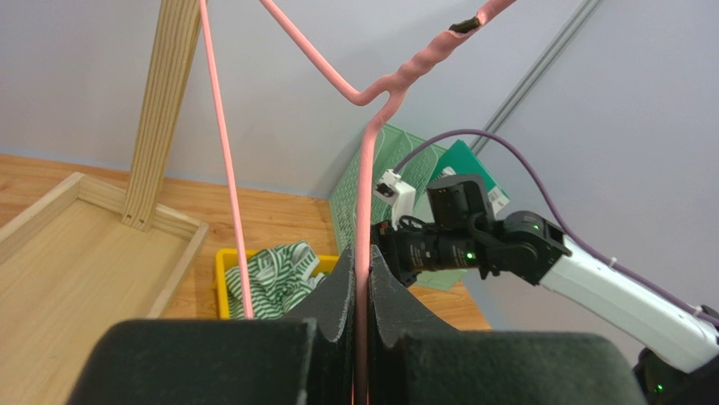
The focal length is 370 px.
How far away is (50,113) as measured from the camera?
24.82 inches

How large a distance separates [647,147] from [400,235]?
2.113 ft

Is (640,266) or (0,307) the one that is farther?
(640,266)

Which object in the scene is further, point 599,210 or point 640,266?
point 599,210

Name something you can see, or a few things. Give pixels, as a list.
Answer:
- pink hanger (364, 194)

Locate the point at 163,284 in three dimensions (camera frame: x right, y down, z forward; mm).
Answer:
(-333, 131, 600)

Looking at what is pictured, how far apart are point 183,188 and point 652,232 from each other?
99.7cm

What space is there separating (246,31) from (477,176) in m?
0.50

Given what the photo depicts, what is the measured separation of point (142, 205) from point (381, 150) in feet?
1.73

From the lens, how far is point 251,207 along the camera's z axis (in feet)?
2.79

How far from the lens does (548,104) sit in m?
0.96

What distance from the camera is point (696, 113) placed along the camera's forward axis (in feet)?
2.35

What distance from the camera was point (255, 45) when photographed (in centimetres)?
68.4

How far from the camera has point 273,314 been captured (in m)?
0.59

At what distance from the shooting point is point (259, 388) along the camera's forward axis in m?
0.03

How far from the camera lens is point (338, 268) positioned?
11.5cm

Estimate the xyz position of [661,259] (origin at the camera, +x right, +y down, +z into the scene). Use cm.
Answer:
(60.2, 10.8, 73.1)
